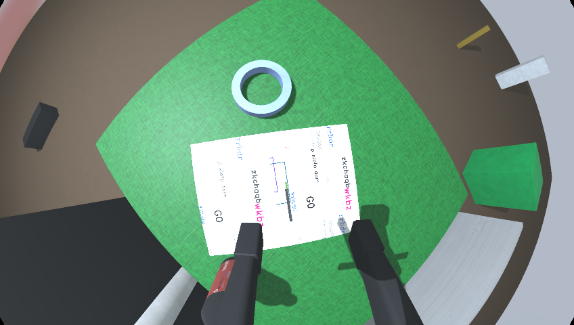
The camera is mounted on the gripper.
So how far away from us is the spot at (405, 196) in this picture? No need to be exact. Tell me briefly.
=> Looks like 387 millimeters.
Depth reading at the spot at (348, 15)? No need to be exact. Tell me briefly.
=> Looks like 1063 millimeters.
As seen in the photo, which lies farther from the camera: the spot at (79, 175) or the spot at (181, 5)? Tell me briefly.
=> The spot at (181, 5) is further.
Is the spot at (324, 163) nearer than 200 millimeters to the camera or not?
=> No.
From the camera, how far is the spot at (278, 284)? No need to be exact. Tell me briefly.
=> It's about 348 millimeters away.
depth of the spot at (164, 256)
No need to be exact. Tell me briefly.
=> 617 millimeters or so.
